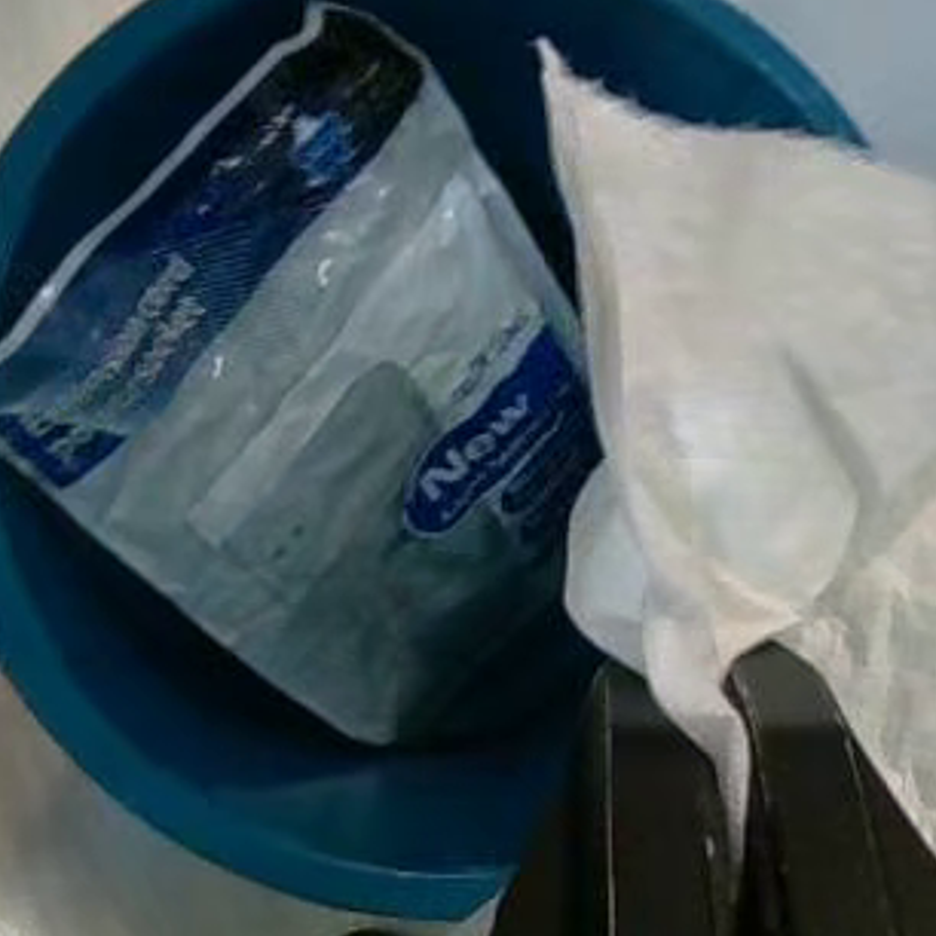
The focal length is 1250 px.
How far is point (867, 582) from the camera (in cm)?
11.9
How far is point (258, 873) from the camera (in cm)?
35.0
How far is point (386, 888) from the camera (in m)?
0.358
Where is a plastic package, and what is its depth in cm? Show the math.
Position in the image: (292, 383)
Edges: (169, 595), (512, 205)
Apparent span = sqrt((512 - 169)**2 + (595 - 205)**2) = 519 px
Physical span ~ 18.2 cm
Distance = focal length * physical span / apparent span = 1250 * 18.2 / 519 = 43.8 cm
